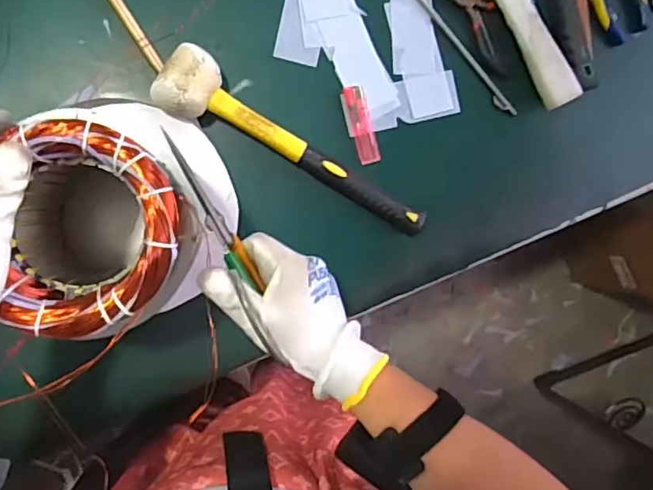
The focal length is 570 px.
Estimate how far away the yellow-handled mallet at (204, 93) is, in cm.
53.0
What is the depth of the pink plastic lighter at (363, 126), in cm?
56.4
